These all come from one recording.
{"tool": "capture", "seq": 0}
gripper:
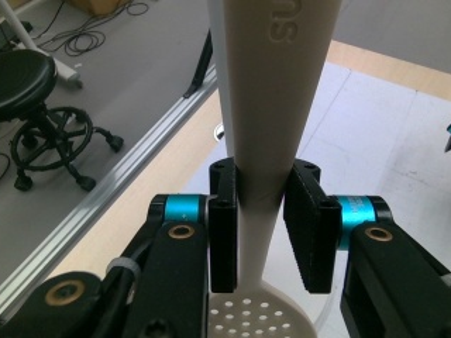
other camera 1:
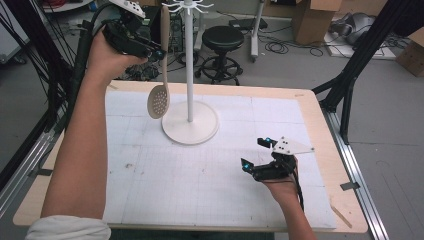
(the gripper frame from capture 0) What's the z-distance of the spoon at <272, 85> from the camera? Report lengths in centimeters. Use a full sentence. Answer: By my estimate, the spoon at <272, 85> is 7 centimeters from the camera.
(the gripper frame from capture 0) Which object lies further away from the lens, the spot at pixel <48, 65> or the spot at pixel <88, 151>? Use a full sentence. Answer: Between the spot at pixel <48, 65> and the spot at pixel <88, 151>, the greater distance from the camera belongs to the spot at pixel <88, 151>.
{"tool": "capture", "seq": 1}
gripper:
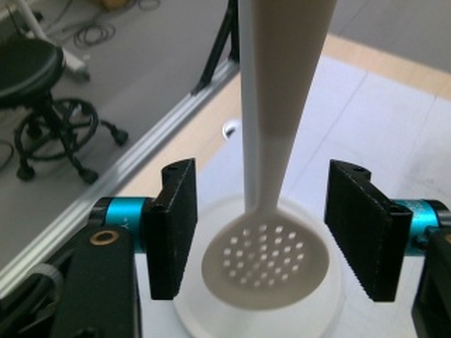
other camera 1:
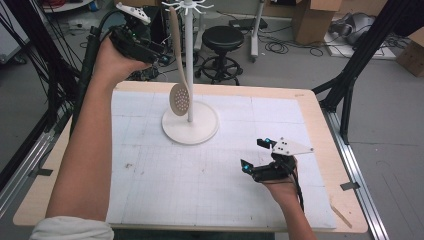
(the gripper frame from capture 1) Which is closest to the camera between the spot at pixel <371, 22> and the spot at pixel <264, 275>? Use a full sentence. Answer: Depth-wise, of the spot at pixel <371, 22> and the spot at pixel <264, 275>, the nearer is the spot at pixel <264, 275>.
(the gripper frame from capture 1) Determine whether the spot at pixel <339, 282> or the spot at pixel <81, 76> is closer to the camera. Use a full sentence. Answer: Checking the spot at pixel <339, 282> against the spot at pixel <81, 76>, the one with less depth is the spot at pixel <339, 282>.
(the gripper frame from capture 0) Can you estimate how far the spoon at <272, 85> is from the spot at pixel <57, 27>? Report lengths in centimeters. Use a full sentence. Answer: The direct distance between the spot at pixel <57, 27> and the spoon at <272, 85> works out to 235 centimeters.
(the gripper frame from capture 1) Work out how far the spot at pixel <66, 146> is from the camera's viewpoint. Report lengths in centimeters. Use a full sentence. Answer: Looking through the camera, the spot at pixel <66, 146> is about 121 centimeters away.
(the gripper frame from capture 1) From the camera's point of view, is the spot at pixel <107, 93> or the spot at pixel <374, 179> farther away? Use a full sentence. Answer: Comparing how far the spot at pixel <374, 179> and the spot at pixel <107, 93> are from the camera, the farther is the spot at pixel <107, 93>.
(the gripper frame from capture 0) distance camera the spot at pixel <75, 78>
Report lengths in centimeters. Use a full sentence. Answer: Relative to the camera, the spot at pixel <75, 78> sits at a depth of 158 centimeters.
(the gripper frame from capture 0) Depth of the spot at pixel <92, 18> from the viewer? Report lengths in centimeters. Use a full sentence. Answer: By my estimate, the spot at pixel <92, 18> is 199 centimeters from the camera.
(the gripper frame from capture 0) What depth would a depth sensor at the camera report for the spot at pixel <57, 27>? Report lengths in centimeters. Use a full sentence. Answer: Along the camera's viewing axis, the spot at pixel <57, 27> is 196 centimeters out.
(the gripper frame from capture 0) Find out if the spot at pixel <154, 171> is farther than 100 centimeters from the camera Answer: no
